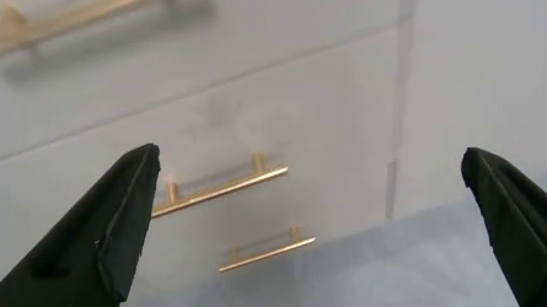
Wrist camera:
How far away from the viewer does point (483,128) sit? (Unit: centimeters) 54.1
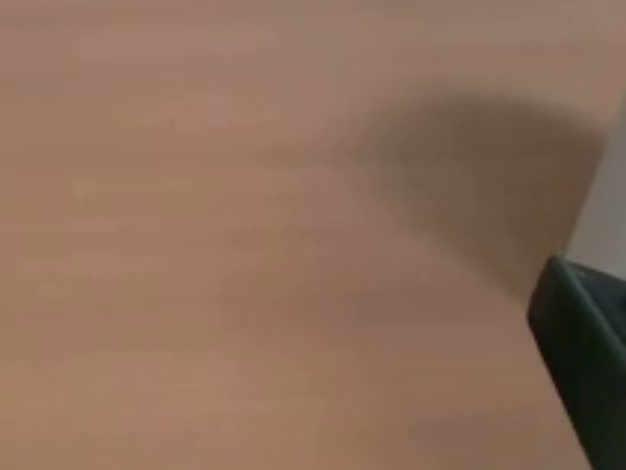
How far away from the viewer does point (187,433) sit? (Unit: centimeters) 40.0
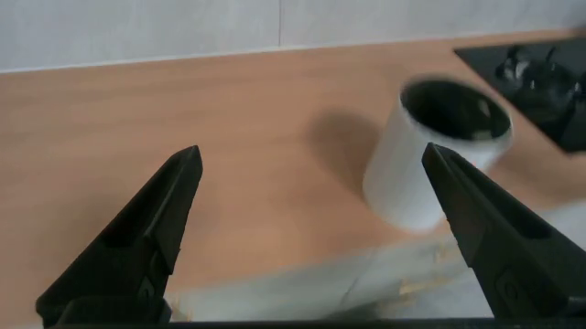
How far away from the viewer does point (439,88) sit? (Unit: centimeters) 41.0
